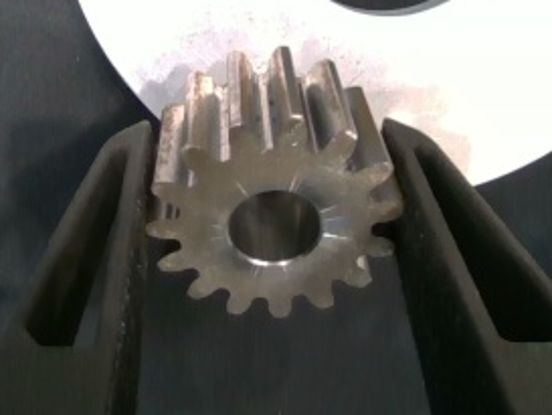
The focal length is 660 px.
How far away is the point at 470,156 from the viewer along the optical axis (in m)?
0.157

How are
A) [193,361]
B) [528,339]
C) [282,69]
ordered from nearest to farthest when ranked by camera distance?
[528,339]
[282,69]
[193,361]

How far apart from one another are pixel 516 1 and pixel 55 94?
0.339ft

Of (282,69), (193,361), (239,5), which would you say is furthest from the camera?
(193,361)

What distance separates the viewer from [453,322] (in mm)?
88

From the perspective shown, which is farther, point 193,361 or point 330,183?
point 193,361

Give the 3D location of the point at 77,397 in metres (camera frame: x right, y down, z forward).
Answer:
(-0.021, 0.020, 0.069)

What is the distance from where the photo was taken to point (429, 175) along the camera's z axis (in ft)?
0.352

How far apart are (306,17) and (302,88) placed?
2.9cm

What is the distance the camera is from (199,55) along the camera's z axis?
0.142 meters

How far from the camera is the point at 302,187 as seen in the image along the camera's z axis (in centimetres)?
10.3

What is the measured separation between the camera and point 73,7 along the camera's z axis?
5.48 inches

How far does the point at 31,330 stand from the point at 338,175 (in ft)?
0.166

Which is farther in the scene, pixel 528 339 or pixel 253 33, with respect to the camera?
pixel 253 33

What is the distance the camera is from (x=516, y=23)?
0.474 ft

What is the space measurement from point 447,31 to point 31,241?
0.113 m

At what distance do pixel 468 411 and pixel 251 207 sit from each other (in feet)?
0.154

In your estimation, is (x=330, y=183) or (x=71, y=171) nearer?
(x=330, y=183)

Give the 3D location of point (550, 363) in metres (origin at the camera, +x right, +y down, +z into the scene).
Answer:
(0.030, 0.017, 0.077)

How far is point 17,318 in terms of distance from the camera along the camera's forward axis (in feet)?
0.251

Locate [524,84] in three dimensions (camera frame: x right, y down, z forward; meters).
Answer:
(0.054, -0.028, 0.151)

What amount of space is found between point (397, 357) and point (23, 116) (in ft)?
0.386

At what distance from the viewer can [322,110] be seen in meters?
0.107
